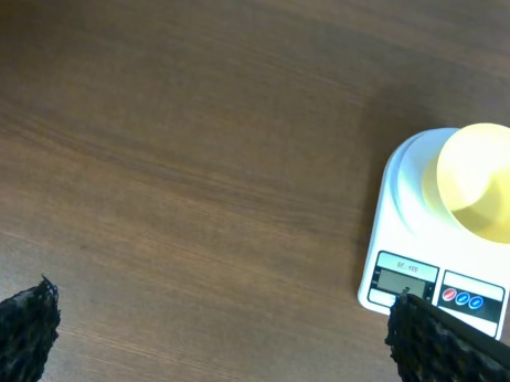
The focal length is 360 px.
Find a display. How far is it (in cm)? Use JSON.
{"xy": [395, 282], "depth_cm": 37.4}
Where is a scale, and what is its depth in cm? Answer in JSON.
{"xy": [429, 258], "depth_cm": 37.8}
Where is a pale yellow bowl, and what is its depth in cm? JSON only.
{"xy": [488, 187], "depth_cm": 38.2}
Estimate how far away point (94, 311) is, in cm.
36.2
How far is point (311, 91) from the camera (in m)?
0.44
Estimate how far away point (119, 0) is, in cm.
45.4
